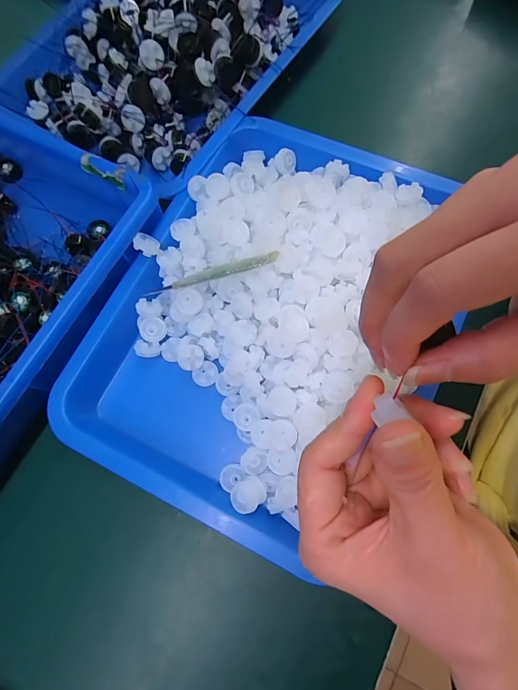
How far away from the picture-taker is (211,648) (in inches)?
9.14

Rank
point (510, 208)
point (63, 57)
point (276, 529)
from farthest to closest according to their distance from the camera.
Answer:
point (63, 57) > point (276, 529) > point (510, 208)

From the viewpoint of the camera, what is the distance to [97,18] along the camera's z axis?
0.387 metres

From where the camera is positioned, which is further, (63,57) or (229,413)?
(63,57)

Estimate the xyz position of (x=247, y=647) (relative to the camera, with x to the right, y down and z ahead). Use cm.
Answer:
(-0.8, 20.9, 23.0)

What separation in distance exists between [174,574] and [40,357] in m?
0.186

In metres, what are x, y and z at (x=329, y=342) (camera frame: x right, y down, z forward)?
(0.050, -0.001, 0.243)

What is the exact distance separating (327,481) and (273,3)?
472 millimetres

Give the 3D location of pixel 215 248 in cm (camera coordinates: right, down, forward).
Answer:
(-3.5, -7.9, 29.5)

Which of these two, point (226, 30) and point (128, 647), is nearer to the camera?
point (128, 647)

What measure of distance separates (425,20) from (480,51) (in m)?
0.069

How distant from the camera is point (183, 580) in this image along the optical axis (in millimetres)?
249

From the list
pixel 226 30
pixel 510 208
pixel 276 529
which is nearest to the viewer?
pixel 510 208

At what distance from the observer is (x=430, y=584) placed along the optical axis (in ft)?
0.362

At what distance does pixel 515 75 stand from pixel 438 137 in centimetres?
11.3

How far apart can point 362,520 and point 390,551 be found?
0.017 m

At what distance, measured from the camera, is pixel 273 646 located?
0.229m

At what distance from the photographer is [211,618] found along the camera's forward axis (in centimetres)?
23.9

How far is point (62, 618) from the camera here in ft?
0.816

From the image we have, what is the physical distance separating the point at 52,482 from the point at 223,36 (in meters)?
0.417

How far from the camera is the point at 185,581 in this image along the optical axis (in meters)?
0.249

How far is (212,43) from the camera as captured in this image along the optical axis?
12.98 inches

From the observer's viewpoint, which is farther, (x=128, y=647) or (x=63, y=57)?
(x=63, y=57)
